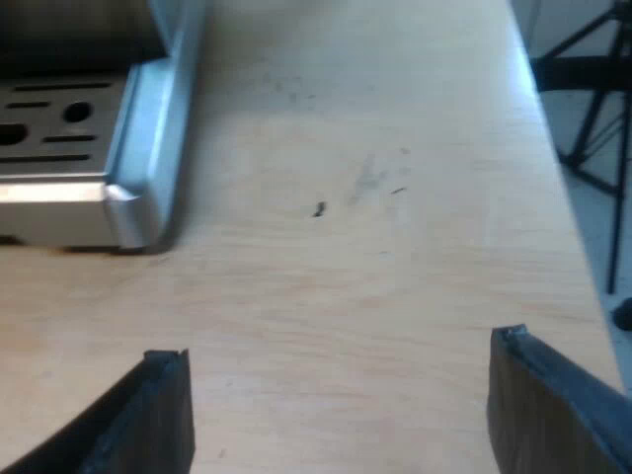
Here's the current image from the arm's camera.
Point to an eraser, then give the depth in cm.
This image doesn't seem to have an eraser in it.
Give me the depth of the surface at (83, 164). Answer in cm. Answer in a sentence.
From the viewpoint of this photo, the surface at (83, 164) is 35.7 centimeters away.
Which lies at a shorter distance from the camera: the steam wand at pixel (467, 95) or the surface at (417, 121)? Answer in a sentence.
This photo doesn't show any steam wand.
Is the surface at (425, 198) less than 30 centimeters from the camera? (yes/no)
no
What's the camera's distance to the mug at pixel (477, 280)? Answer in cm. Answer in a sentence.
I don't see any mug in this image.
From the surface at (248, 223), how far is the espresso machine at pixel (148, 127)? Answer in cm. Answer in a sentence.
The real-world distance between the surface at (248, 223) and the espresso machine at pixel (148, 127) is approximately 8.6 centimeters.
